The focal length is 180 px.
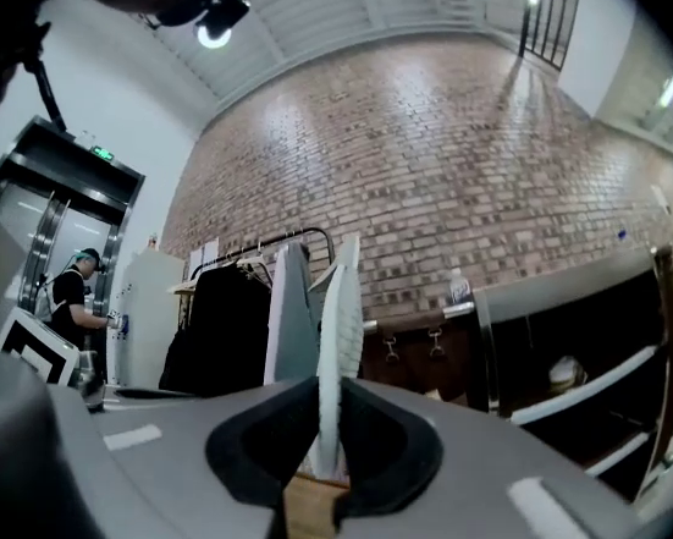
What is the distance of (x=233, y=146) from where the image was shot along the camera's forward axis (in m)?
1.928

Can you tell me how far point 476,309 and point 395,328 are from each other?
185mm

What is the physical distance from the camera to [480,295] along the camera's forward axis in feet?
1.109

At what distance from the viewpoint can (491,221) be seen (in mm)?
783

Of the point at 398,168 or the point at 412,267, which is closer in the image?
the point at 412,267

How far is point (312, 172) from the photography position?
126.9 cm

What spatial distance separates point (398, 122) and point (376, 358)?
1.575 m

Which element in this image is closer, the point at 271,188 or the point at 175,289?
the point at 175,289

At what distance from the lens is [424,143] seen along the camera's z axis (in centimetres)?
104.7

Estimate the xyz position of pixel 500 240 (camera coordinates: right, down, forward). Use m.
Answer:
(0.810, -0.159, 0.745)

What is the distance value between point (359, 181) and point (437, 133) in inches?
26.63

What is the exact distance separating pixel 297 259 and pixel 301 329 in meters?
0.215

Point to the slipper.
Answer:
(337, 326)

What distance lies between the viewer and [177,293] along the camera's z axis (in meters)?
0.829

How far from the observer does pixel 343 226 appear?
3.429ft

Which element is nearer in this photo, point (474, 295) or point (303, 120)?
point (474, 295)

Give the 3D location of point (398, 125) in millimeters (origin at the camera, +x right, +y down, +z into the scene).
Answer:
(463, -1079, 1164)

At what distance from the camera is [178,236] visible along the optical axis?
1.759 meters
